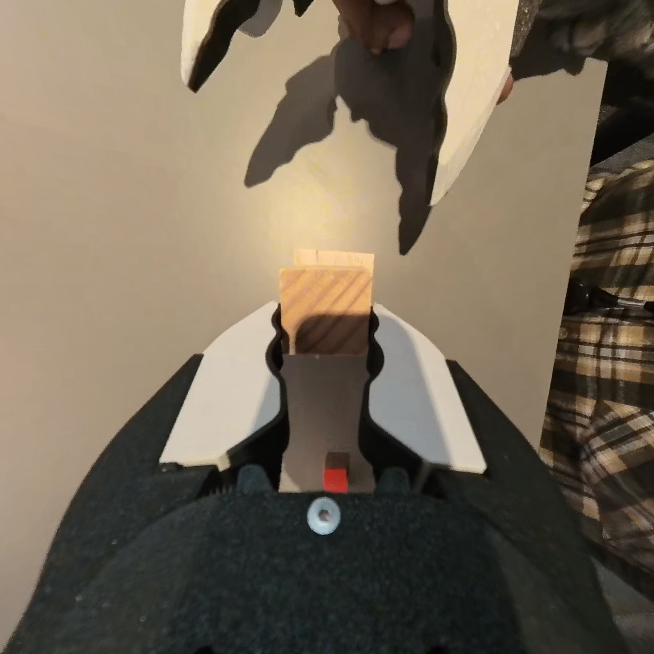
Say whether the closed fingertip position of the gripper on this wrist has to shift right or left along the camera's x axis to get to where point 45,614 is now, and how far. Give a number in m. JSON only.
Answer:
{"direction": "left", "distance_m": 0.041}

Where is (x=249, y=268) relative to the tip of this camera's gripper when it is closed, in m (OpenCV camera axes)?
(-0.062, -0.037, 0.078)

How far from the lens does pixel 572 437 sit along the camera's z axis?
27.6 cm

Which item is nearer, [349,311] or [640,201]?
[349,311]

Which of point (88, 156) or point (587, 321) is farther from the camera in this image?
point (587, 321)

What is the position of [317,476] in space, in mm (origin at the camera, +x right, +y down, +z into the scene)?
(-9, 136, 250)

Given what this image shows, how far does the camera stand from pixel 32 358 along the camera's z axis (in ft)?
0.759

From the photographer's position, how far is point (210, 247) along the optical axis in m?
0.219

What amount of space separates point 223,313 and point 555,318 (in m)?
0.277

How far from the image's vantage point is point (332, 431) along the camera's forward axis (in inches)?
9.60

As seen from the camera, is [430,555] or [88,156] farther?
[88,156]

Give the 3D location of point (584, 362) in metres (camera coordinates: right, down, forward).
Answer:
(0.241, 0.033, 0.257)

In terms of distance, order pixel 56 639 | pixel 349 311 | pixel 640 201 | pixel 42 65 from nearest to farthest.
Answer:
pixel 56 639
pixel 349 311
pixel 42 65
pixel 640 201

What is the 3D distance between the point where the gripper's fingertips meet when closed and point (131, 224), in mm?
183

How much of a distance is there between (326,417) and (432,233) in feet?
0.582

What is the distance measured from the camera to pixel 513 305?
0.227 m

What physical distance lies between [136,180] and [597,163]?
0.549 metres

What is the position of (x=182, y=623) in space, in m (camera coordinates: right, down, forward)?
(-0.020, 0.041, 0.038)

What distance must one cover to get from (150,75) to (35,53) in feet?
0.268

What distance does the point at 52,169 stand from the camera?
20.9cm

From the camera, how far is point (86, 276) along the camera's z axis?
0.221 m

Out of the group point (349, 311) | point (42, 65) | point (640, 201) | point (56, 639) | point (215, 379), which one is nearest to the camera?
point (56, 639)

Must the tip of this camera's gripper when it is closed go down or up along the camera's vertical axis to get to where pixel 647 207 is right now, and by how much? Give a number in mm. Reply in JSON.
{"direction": "up", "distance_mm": 95}

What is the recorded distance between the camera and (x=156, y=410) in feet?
0.237

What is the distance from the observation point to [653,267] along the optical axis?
23.2cm

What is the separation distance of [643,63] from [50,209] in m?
0.470

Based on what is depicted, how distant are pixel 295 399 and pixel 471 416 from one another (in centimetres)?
18.3
